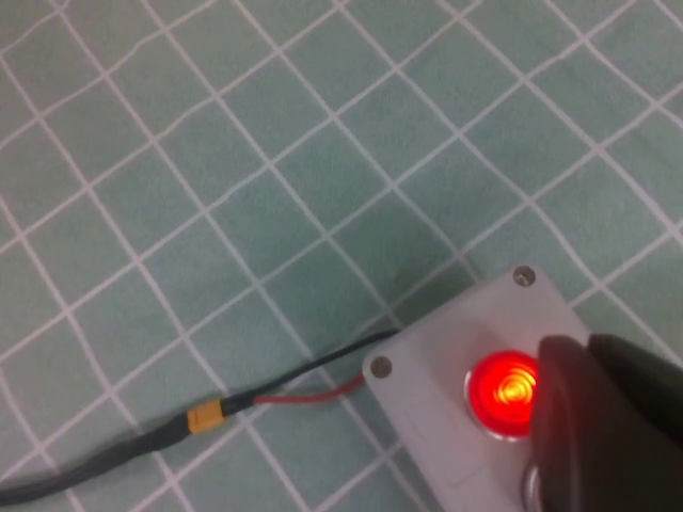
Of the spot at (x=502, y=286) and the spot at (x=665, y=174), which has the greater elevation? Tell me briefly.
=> The one that's higher is the spot at (x=502, y=286).
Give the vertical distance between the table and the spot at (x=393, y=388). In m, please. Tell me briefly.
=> Measured up from the table, the spot at (x=393, y=388) is at 0.064 meters.
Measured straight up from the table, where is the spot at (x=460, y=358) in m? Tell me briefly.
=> Relative to the table, the height of the spot at (x=460, y=358) is 0.066 meters.
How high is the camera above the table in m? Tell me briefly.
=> The camera is 0.288 meters above the table.
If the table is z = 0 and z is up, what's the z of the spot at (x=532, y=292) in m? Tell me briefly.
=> The spot at (x=532, y=292) is 0.065 meters above the table.
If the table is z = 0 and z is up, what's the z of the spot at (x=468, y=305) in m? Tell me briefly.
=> Measured up from the table, the spot at (x=468, y=305) is at 0.065 meters.
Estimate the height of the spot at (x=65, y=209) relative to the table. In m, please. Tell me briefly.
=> Measured up from the table, the spot at (x=65, y=209) is at 0.000 meters.
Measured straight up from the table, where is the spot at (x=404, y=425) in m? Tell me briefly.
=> Relative to the table, the height of the spot at (x=404, y=425) is 0.063 meters.
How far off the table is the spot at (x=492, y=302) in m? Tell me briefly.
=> Relative to the table, the height of the spot at (x=492, y=302) is 0.065 meters.
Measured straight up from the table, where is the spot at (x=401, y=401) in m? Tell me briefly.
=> Measured up from the table, the spot at (x=401, y=401) is at 0.064 meters.
